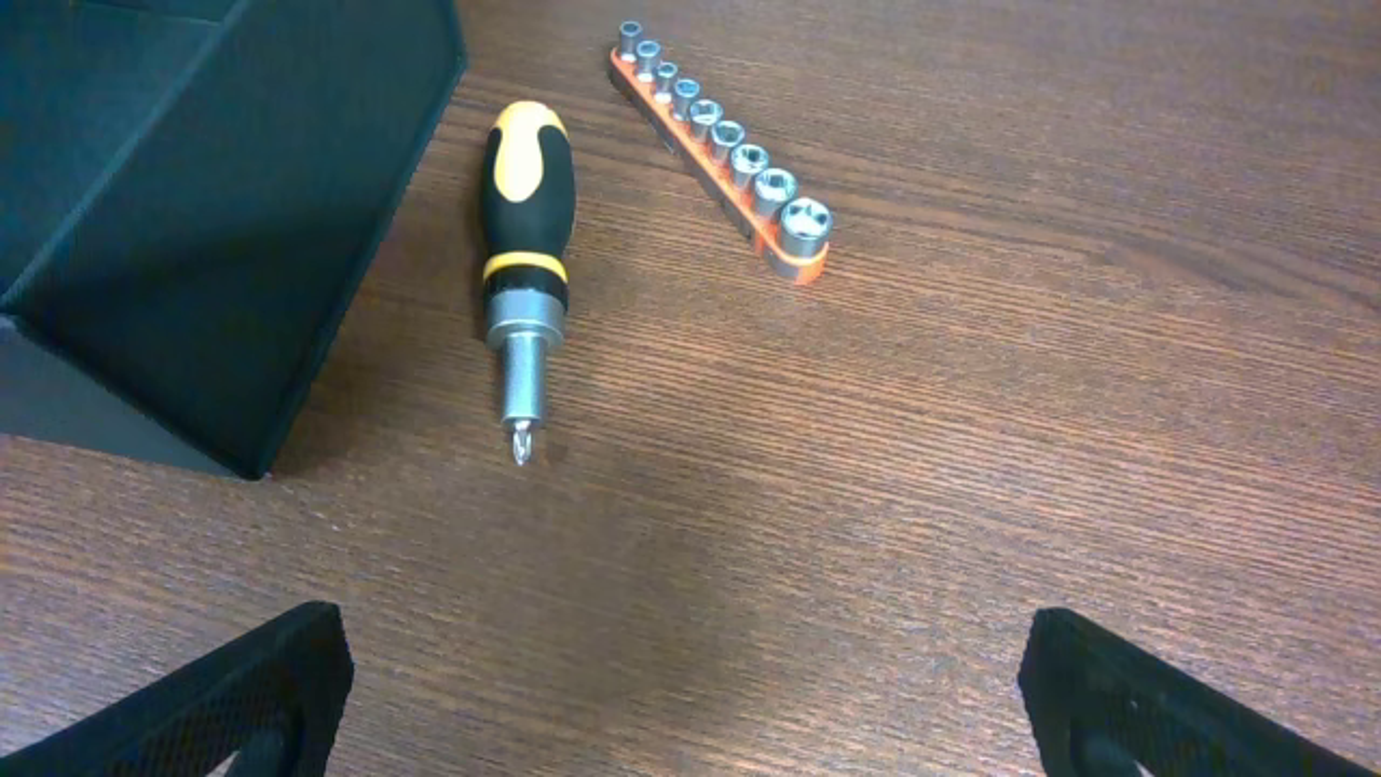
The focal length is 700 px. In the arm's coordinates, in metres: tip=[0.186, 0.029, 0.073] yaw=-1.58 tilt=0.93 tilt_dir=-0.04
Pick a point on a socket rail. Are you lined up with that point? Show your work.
Socket rail: pixel (719, 143)
Spot straight below the gripper: (672, 699)
Gap right in the image ~ 0.013 m
Gap up in the image ~ 0.171 m
Image right, in the arm's axes = (cos(yaw), sin(yaw)) = (cos(-1.58), sin(-1.58)) = (-0.009, -1.000)
Image up, in the arm's axes = (-sin(yaw), cos(yaw)) = (1.000, -0.009)
Move = gap right * image right + gap up * image up = 0.013 * (-0.009, -1.000) + 0.171 * (1.000, -0.009) = (0.171, -0.015) m
Target = tip + move = (0.186, 0.029) + (0.171, -0.015) = (0.357, 0.014) m
Distance to move = sqrt(0.171**2 + (-0.015)**2) = 0.172 m
Lined up (within 0.02 m)? 0.172 >= 0.02, so no
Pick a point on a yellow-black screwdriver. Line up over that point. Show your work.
Yellow-black screwdriver: pixel (525, 238)
Spot straight below the gripper: (672, 699)
Gap right in the image ~ -0.044 m
Gap up in the image ~ 0.120 m
Image right, in the arm's axes = (cos(yaw), sin(yaw)) = (cos(-1.58), sin(-1.58)) = (-0.009, -1.000)
Image up, in the arm's axes = (-sin(yaw), cos(yaw)) = (1.000, -0.009)
Move = gap right * image right + gap up * image up = -0.044 * (-0.009, -1.000) + 0.120 * (1.000, -0.009) = (0.120, 0.043) m
Target = tip + move = (0.186, 0.029) + (0.120, 0.043) = (0.306, 0.072) m
Distance to move = sqrt(0.120**2 + 0.043**2) = 0.127 m
Lined up before the move (within 0.02 m)? 0.127 >= 0.02, so no
